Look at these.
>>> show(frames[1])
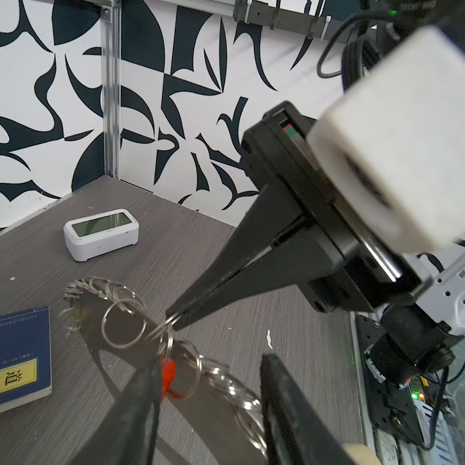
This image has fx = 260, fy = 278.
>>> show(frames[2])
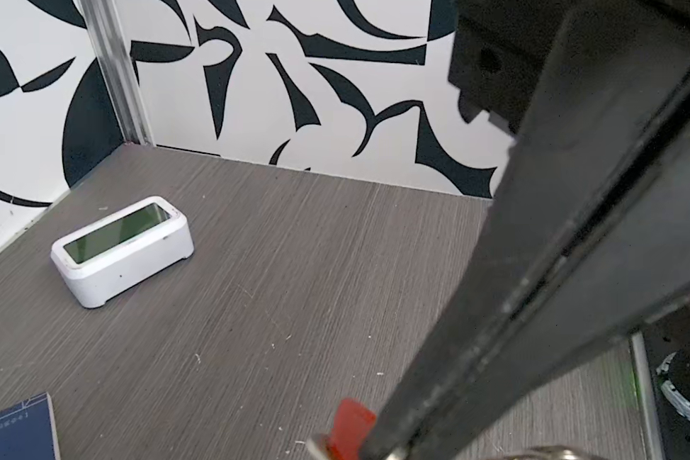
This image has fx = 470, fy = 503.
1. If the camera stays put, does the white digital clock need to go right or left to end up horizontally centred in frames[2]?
right
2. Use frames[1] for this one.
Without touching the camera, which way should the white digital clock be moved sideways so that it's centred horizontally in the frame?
right
